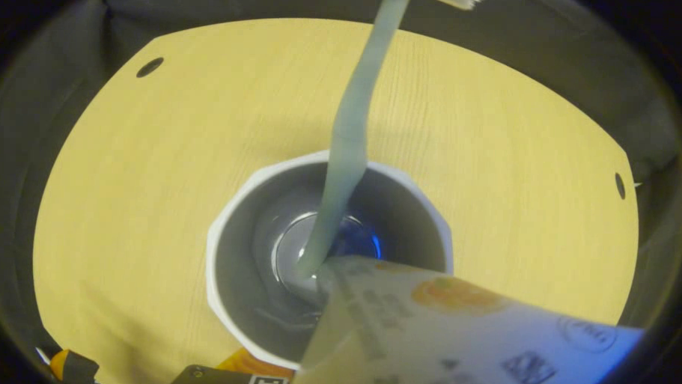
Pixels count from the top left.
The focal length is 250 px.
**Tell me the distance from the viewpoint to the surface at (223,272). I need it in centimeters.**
6cm

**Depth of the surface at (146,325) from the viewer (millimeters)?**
128mm

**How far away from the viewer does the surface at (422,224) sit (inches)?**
3in

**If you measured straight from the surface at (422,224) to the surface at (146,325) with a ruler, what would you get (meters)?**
0.24m

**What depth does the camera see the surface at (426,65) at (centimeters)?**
23cm

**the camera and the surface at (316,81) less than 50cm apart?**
Yes

